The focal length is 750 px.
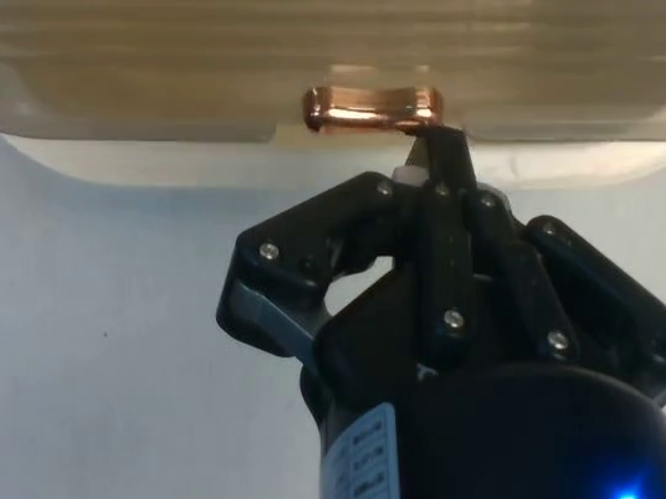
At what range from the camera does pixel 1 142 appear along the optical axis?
47.5cm

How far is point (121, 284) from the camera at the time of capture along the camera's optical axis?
1.670ft

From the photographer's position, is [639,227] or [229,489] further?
[229,489]

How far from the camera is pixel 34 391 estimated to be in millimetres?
534

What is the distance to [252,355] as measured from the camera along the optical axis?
527mm

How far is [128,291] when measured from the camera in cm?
51.0

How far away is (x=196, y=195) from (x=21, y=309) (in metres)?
0.145

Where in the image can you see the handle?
(374, 108)

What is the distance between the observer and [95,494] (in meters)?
0.564

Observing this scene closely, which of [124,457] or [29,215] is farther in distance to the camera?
[124,457]

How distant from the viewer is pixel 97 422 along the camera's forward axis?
1.783ft

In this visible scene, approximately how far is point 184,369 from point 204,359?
0.016m

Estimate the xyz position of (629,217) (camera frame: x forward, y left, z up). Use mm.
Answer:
(495, -193, 21)

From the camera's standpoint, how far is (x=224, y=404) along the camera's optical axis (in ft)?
1.771

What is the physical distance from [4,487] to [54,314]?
149 mm

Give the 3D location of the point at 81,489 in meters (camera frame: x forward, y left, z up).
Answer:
(0.562, 0.187, -0.179)

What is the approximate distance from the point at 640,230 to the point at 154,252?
12.59 inches
